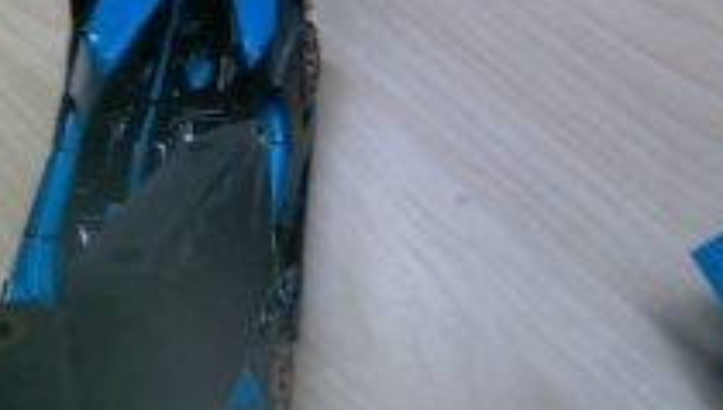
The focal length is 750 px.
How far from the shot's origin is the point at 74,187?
19.1 centimetres

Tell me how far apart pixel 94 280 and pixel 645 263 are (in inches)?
6.08

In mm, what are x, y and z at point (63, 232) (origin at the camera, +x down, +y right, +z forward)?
(6, -69, 187)

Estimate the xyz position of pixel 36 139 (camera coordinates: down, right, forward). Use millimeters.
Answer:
(-20, -95, 231)

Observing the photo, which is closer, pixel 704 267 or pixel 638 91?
pixel 704 267

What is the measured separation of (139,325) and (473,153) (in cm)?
15.1

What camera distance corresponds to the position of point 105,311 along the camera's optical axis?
0.068 m

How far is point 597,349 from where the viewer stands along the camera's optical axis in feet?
0.595

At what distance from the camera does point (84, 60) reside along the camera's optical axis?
8.06 inches

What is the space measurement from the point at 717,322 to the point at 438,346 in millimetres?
69

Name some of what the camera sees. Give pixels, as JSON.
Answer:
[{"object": "car", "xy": [177, 229]}]

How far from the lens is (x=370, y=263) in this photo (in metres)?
0.199

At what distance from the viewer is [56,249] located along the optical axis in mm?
186

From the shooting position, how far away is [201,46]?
200 mm

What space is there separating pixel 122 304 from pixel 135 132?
12.8 centimetres

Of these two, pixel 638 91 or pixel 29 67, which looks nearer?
pixel 638 91

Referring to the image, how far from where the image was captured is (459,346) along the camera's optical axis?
18.7 cm

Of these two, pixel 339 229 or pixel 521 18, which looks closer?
pixel 339 229
